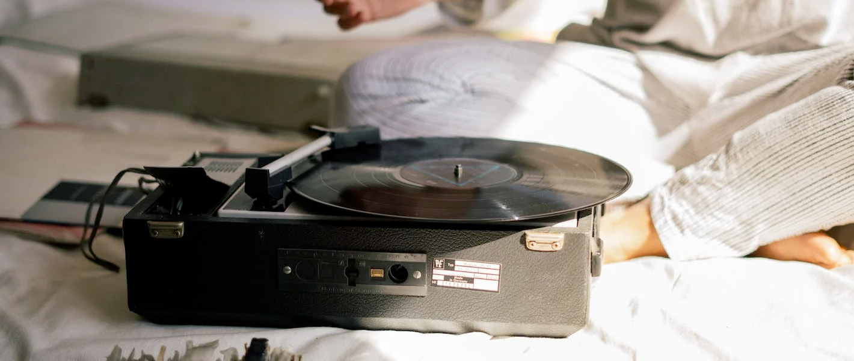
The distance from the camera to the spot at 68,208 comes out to 115.3 centimeters.
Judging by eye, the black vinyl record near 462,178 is 92.0 centimeters from the camera.
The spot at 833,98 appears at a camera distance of 101.3 centimeters.
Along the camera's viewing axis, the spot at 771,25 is 120.8 centimeters out.
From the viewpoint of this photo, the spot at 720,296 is 97.3 centimeters away.
